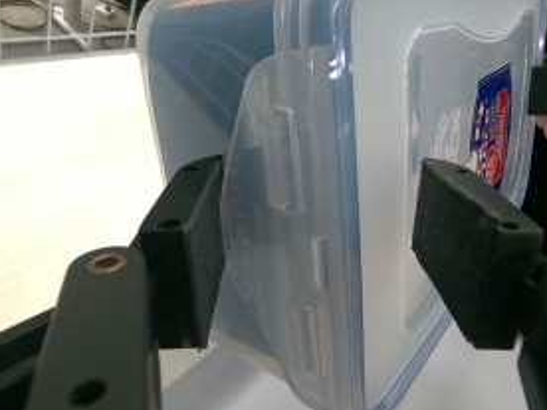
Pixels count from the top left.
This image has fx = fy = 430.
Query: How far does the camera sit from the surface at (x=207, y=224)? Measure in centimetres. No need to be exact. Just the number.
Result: 9
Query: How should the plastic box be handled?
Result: Grip gently, without popping the lid's clips.
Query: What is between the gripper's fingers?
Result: A clear plastic box with a lid.
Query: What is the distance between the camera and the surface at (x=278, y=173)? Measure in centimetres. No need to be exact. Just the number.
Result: 10
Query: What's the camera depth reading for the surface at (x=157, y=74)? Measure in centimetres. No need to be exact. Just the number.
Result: 14
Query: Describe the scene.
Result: A clear plastic storage box with a clip-on lid is tipped on its side between two black gripper fingers. The lid has a blue and red label. A pale surface is on the left, with a white wire rack behind it.
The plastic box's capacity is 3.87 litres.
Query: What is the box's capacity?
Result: 3.87 litres
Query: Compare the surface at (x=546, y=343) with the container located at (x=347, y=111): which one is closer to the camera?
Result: surface at (x=546, y=343)
